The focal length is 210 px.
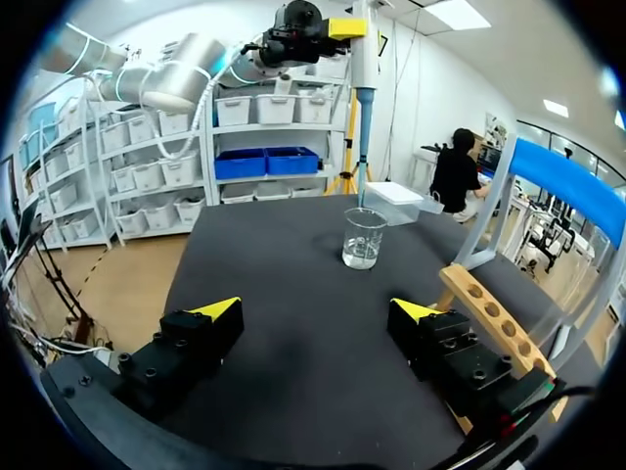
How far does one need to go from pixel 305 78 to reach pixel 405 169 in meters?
1.896

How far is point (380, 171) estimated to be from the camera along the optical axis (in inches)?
98.57

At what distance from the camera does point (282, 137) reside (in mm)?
2009

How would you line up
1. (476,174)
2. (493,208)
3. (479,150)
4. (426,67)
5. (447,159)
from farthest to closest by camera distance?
1. (426,67)
2. (479,150)
3. (447,159)
4. (476,174)
5. (493,208)

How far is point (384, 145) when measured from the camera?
2.346m

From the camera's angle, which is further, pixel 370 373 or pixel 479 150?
pixel 479 150

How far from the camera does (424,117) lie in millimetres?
2304

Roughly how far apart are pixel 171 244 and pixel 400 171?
2874 mm

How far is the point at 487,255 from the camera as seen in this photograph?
0.339m

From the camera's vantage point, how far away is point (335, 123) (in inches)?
77.09

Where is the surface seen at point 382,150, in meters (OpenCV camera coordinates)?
(0.823, -0.985, 2.370)

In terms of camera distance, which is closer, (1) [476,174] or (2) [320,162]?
(1) [476,174]

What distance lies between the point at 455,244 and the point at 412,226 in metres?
0.117

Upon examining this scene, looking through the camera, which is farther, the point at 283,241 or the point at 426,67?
the point at 426,67

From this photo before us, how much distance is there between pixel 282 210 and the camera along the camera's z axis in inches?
19.90

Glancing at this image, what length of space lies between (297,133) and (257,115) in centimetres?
65.3

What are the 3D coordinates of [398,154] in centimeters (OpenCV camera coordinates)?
(107.9, -99.1, 246.9)

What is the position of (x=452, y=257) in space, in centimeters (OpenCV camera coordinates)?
(27.7, 5.8, 35.5)

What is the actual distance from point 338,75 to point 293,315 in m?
1.804

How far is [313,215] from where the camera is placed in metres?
0.484

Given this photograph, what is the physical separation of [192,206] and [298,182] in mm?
1106

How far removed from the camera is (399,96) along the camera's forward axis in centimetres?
207.4

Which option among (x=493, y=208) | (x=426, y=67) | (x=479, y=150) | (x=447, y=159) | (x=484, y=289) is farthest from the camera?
(x=426, y=67)
